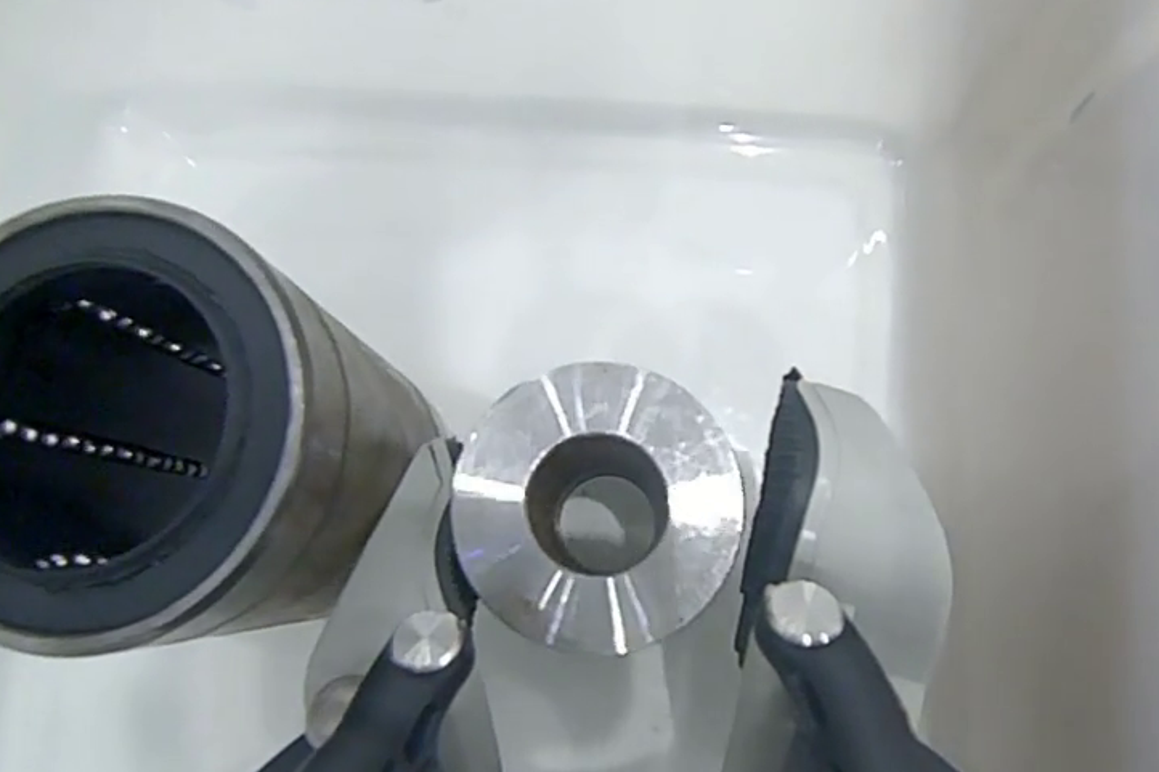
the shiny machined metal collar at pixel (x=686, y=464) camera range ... 102 mm
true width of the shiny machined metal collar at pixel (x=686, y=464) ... 39 mm
